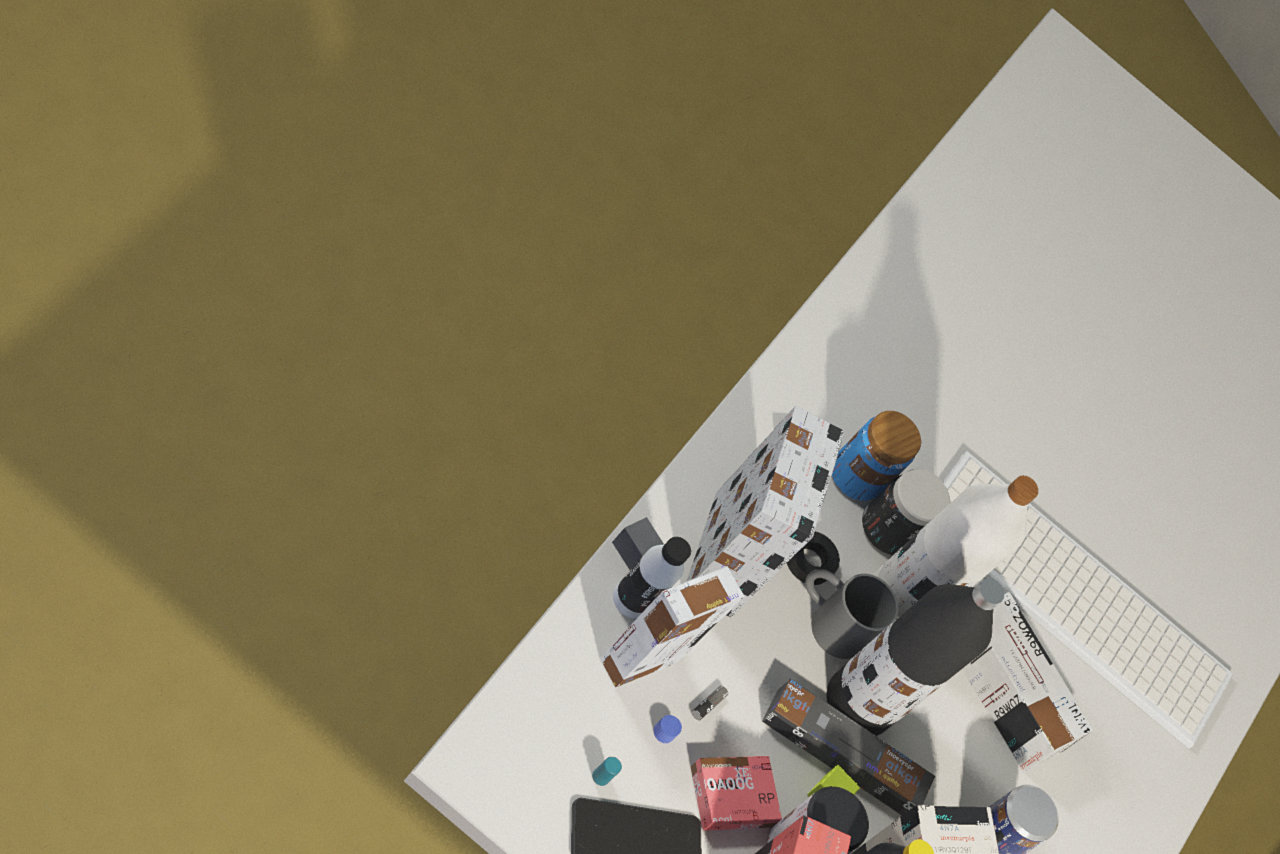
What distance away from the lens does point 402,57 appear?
170.18 inches

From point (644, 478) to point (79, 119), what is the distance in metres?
1.057

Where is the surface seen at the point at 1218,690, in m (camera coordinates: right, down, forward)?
(0.716, 0.326, 3.159)

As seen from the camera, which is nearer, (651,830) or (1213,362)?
(651,830)

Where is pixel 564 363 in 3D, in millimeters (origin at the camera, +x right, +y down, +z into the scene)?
(-123, -103, 4152)

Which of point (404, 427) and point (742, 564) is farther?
point (404, 427)

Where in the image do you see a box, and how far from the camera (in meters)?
(848, 747), 2.882 meters

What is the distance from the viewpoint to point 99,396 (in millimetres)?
3795

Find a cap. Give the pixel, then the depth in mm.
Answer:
(667,729), 2818 mm

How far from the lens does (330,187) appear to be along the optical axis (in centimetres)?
413.7

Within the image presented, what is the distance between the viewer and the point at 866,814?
2762 mm

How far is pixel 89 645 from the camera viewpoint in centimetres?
360.2

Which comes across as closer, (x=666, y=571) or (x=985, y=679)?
(x=666, y=571)

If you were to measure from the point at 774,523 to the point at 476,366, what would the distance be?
1.386m

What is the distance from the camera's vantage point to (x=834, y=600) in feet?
9.642

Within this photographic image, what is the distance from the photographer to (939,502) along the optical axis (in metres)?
3.023

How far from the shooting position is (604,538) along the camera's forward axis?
4.022 m

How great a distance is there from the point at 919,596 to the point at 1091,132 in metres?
0.919

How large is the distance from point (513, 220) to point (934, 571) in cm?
153.9
